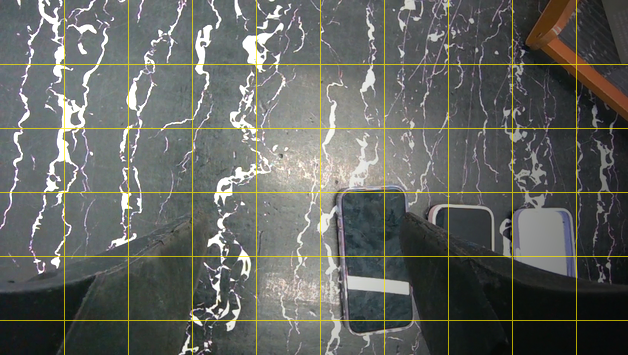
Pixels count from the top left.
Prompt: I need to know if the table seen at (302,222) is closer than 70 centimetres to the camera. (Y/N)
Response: Y

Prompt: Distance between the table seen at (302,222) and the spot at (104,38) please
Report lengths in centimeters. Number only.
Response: 26.5

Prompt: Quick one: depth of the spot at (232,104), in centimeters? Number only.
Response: 32.3

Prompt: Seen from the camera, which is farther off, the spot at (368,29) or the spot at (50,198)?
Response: spot at (368,29)

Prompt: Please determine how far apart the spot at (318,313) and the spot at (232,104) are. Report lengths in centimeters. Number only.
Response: 22.9

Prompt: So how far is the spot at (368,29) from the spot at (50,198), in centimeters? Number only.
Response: 36.1

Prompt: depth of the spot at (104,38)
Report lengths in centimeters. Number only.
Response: 30.7

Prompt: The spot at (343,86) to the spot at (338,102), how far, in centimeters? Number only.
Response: 1.8

